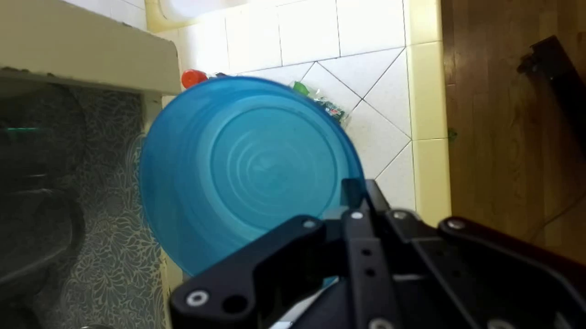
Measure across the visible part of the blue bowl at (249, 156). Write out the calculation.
Actual span ≈ 12.1 cm
Edges: (143, 203), (332, 119)
Apparent span = sqrt((332 - 143)^2 + (203 - 119)^2) = 207 px
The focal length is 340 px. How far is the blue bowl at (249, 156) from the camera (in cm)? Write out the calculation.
Distance from the camera = focal length * actual span / apparent span = 340 * 12.1 / 207 = 19.9 cm
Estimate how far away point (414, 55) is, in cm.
54.0
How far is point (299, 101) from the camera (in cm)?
17.5
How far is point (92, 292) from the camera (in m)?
0.323
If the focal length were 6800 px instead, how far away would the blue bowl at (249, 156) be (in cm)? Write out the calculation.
Distance from the camera = focal length * actual span / apparent span = 6800 * 12.1 / 207 = 397.5 cm
